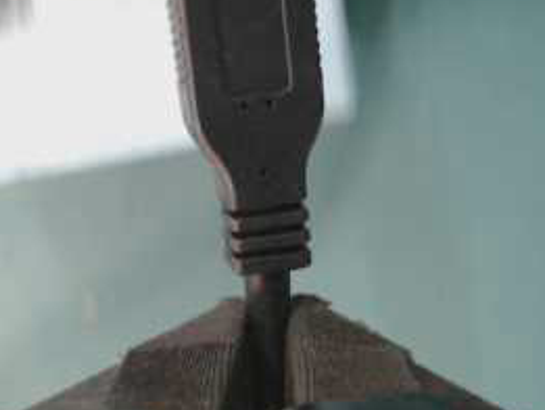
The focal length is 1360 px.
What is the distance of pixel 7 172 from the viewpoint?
200 millimetres

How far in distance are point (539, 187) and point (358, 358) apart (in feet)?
0.360

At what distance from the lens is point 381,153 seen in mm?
223

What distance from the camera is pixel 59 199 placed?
223mm

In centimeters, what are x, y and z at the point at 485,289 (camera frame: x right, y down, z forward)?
(3.7, 1.5, 23.4)

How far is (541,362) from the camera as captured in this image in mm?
241

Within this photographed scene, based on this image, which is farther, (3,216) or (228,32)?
(3,216)

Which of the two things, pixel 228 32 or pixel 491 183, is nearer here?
pixel 228 32

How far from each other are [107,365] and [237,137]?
10.7 cm

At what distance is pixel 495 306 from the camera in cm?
23.6

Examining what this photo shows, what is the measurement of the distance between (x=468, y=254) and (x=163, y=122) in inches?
2.49

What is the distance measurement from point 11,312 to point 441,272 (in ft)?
0.242

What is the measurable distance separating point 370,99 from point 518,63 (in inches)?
0.96

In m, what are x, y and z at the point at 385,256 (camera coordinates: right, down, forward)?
(0.019, 0.009, 0.231)

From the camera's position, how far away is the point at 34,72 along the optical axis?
0.636ft

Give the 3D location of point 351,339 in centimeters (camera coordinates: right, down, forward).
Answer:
(0.8, 1.3, 13.3)

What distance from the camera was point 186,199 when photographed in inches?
8.83

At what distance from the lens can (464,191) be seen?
0.227 metres

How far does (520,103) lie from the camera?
0.726ft

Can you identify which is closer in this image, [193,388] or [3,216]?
[193,388]
